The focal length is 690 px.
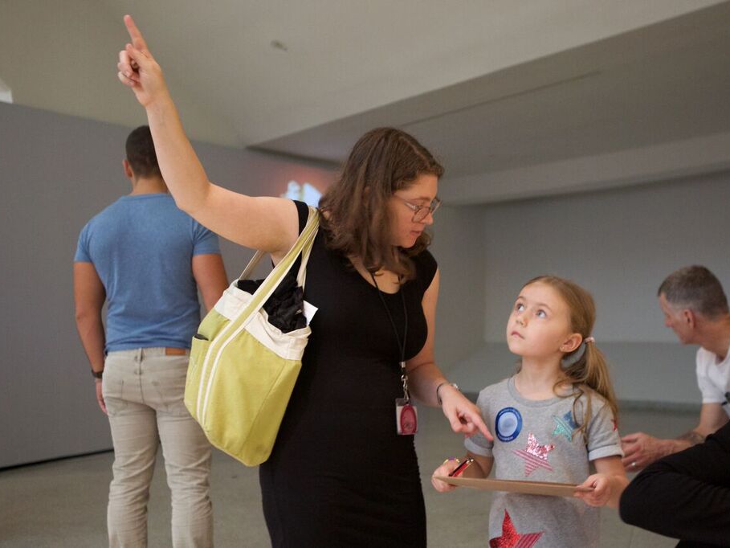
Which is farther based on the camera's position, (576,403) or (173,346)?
(173,346)

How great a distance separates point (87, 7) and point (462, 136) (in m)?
3.58

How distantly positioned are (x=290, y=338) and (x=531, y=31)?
3.89m

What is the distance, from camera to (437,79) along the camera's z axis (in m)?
5.21

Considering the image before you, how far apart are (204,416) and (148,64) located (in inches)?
24.7

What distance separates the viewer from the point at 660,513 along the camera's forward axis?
98 cm

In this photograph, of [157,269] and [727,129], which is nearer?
[157,269]

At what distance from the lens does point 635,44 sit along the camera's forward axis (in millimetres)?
4452

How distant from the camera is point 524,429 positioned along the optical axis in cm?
153

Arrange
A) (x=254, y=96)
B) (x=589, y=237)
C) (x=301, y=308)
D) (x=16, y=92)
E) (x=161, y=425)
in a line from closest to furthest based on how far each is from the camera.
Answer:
(x=301, y=308), (x=161, y=425), (x=16, y=92), (x=254, y=96), (x=589, y=237)

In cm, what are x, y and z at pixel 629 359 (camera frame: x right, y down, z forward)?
(322, 104, 847)

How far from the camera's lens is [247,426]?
4.15 ft

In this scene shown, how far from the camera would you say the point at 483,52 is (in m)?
4.85

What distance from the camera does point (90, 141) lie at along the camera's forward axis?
5361 millimetres

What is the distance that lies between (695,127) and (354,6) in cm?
383

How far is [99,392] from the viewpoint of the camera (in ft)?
7.38

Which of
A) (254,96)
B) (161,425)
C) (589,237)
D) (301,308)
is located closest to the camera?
(301,308)

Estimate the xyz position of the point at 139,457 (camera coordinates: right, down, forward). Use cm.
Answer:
(-67, 54, 206)

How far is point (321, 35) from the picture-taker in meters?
5.14

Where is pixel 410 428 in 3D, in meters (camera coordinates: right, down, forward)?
(0.09, 0.30, 1.37)

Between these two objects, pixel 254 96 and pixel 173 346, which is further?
pixel 254 96

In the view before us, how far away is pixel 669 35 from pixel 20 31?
4468 millimetres

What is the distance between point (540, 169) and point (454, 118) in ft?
8.22
